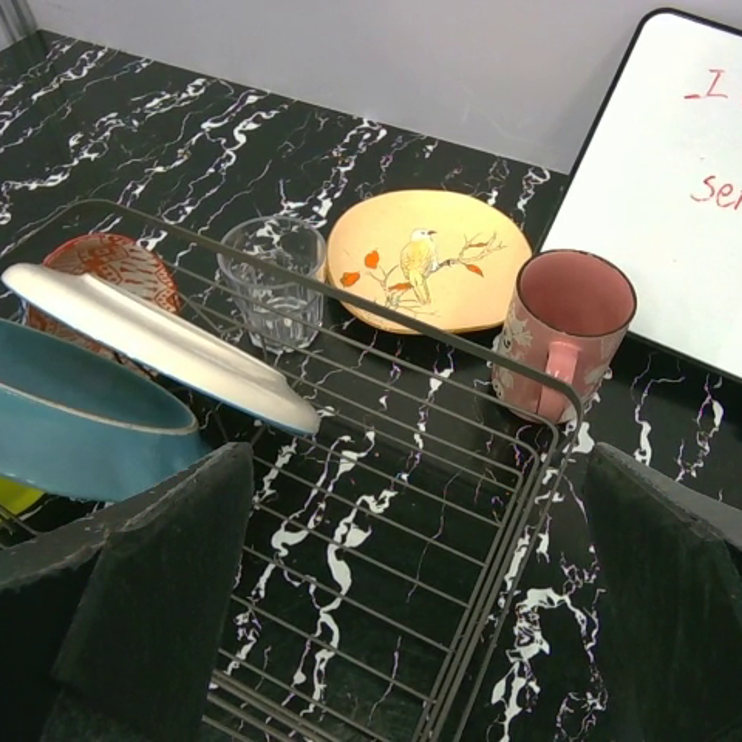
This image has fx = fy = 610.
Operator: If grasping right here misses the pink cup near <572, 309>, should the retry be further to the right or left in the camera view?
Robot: Right
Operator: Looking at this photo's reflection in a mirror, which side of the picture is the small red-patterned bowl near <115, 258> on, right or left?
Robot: Right
